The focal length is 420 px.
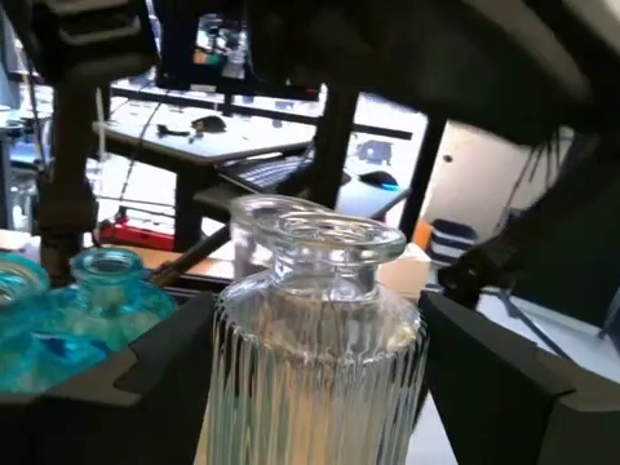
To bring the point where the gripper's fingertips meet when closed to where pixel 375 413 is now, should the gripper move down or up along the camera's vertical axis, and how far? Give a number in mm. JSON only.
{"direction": "down", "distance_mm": 18}

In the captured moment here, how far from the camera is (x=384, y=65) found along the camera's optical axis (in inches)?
3.23

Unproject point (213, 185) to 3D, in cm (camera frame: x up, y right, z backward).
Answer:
(10.0, -20.6, -88.0)

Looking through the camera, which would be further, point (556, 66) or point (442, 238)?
point (442, 238)

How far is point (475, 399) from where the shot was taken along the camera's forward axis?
7.8 centimetres

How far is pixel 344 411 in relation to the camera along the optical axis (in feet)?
0.284

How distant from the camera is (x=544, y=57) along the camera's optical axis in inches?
2.77

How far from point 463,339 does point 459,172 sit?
9.674ft

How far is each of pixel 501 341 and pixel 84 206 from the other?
0.574 metres

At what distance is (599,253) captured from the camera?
2522 millimetres

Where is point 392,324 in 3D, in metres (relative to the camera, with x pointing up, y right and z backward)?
(-0.020, 0.018, -0.092)

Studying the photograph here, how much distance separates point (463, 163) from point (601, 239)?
0.883 meters

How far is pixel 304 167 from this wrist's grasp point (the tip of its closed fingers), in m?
0.440

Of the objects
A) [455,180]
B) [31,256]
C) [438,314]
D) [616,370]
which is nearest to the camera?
[438,314]

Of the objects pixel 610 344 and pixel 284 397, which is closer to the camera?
pixel 284 397

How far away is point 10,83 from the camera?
7.884 feet

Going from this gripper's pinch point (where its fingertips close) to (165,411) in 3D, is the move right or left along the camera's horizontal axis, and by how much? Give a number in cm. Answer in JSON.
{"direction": "left", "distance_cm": 2.4}

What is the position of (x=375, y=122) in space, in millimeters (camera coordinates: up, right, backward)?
(753, 439, -2906)

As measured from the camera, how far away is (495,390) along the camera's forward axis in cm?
7.3

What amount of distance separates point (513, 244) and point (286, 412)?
1.858 feet

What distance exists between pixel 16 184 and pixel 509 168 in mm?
2908

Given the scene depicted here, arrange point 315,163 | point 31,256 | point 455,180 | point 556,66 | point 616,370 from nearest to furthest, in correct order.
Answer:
point 556,66
point 315,163
point 31,256
point 616,370
point 455,180

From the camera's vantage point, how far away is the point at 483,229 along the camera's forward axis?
297.0 centimetres

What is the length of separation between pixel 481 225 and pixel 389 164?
0.751 m

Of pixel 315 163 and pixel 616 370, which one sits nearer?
pixel 315 163

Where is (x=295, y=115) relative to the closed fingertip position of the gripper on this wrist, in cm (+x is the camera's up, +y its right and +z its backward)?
(69.3, -9.1, -230.8)

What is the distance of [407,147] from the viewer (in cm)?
292.8
